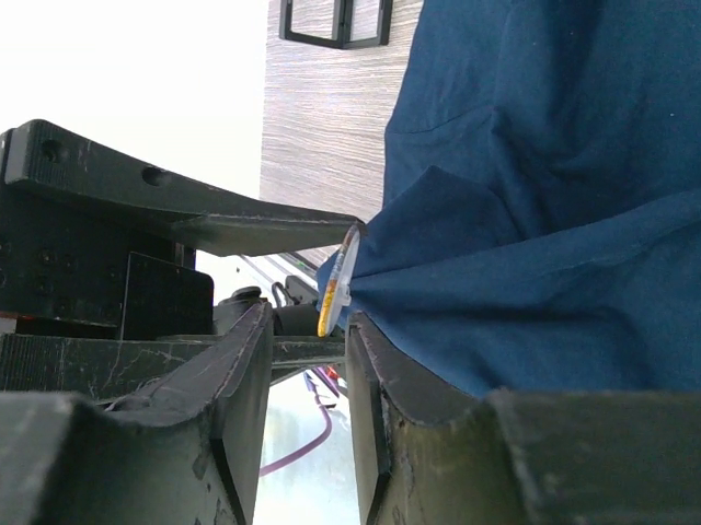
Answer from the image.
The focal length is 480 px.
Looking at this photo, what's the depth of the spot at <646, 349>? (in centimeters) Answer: 25.2 cm
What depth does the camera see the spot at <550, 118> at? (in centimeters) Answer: 27.7 cm
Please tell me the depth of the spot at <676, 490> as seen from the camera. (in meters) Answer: 0.032 m
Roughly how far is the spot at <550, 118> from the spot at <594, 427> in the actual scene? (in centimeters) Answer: 27.8 cm
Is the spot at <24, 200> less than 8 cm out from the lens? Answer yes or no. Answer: No
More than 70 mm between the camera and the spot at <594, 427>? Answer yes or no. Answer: No
